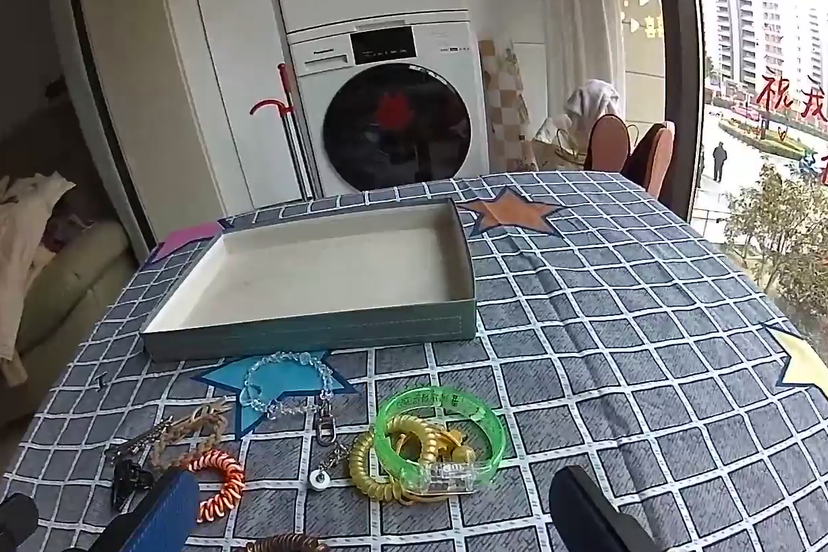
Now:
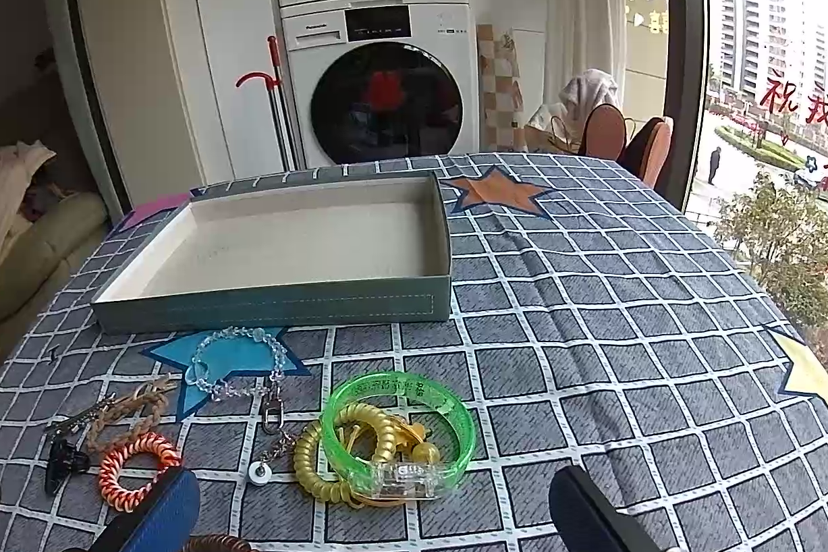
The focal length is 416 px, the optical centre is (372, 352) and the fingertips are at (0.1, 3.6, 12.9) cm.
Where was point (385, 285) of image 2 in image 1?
[417, 309]
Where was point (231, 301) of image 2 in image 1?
[274, 329]
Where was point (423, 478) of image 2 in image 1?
[464, 474]
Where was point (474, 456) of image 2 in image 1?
[504, 455]
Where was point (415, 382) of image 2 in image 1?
[450, 394]
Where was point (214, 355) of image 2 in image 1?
[265, 378]
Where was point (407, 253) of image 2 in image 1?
[433, 277]
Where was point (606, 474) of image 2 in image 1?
[618, 465]
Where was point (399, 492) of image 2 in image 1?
[443, 488]
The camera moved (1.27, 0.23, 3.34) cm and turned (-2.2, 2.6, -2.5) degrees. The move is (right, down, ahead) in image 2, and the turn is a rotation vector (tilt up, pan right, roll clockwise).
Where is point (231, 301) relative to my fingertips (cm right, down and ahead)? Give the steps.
Same point in image 1: (274, 329)
Lens distortion: too large to triangulate
Depth by eye ≈ 27.4 cm
Right of the camera ≈ -9.8 cm
Down from the camera ≈ -3.5 cm
From the fingertips = (right, down, depth) - fingertips = (-9.8, -3.5, 27.4) - (0.1, 3.6, 12.9) = (-9.9, -7.1, 14.5) cm
Between the fingers? no
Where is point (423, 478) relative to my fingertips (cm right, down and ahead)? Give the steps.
Same point in image 1: (464, 474)
Lens distortion: too large to triangulate
Depth by eye ≈ 18.0 cm
Right of the camera ≈ 2.3 cm
Down from the camera ≈ 5.7 cm
From the fingertips = (right, down, depth) - fingertips = (2.3, 5.7, 18.0) - (0.1, 3.6, 12.9) = (2.2, 2.1, 5.1) cm
Between the fingers? no
